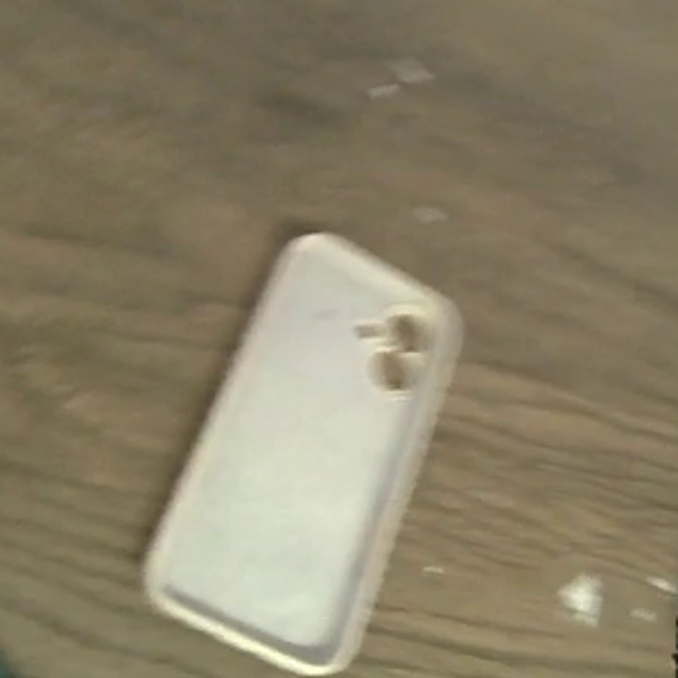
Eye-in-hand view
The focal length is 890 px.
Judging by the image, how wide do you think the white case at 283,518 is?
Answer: 80 mm
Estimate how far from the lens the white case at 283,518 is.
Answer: 313 mm
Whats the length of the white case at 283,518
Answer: 156 mm
